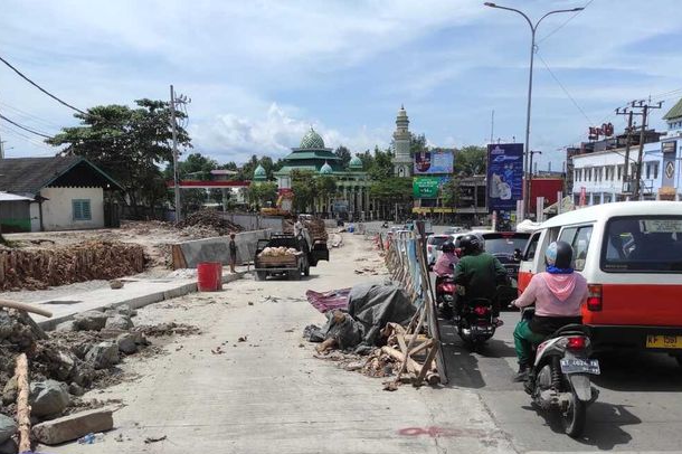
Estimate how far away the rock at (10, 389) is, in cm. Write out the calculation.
Edges: (12, 376), (8, 403)
Physical size ≈ 27.5 cm
Apparent size = √((12 − 8)² + (403 − 376)²) = 27 px
Focal length ≈ 630 px
Distance = focal length × physical size ÷ apparent size = 630 × 27.5 ÷ 27 = 641.7 cm
